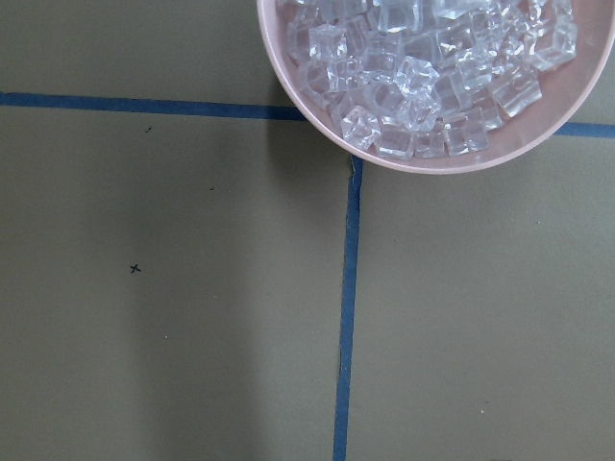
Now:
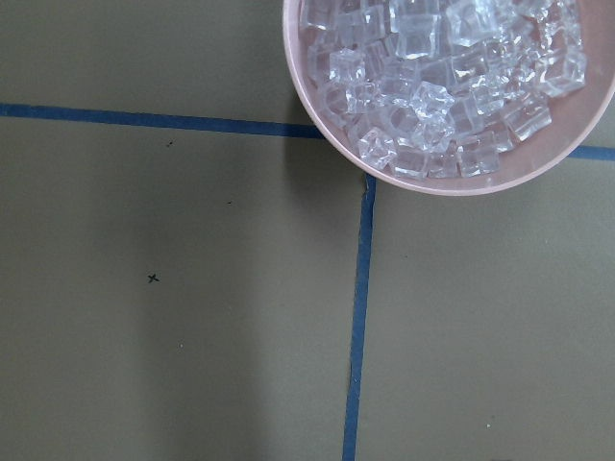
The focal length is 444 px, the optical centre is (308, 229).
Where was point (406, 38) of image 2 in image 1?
[388, 11]
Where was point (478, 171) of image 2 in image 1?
[466, 149]
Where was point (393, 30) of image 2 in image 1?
[375, 3]
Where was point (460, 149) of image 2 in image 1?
[447, 126]
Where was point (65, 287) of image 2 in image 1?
[46, 279]
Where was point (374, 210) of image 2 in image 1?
[361, 194]
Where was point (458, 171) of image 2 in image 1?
[446, 150]
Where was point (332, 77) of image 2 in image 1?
[312, 54]
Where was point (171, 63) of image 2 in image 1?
[147, 45]
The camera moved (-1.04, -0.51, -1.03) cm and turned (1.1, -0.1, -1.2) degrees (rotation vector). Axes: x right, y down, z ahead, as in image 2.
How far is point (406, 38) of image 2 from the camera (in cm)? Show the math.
In image 1: (388, 11)
Lens distortion: small
With the camera's turn undone = (388, 11) rotated by (-1.1, 0.1, 1.2) degrees = (392, 23)
Shift in y = 23 - 38 = -15 px
Pixels from centre = 23 - 229 = -206 px
Depth = (focal length * move down - pixels from centre * move ahead) / shift = (444 * (-0.51) - (-206) * (-1.03)) / (-15) = (-226.44 - 212.18) / (-15) = -438.62 / (-15) = 29.2 cm
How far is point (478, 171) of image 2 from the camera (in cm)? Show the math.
In image 1: (466, 149)
Lens distortion: small
With the camera's turn undone = (466, 149) rotated by (-1.1, 0.1, 1.2) degrees = (468, 161)
Shift in x = 468 - 478 = -10 px
Pixels from centre = 468 - 308 = 160 px
Depth = (focal length * move right - pixels from centre * move ahead) / shift = (444 * (-1.04) - 160 * (-1.03)) / (-10) = (-461.76 - (-164.8)) / (-10) = -296.96 / (-10) = 29.7 cm
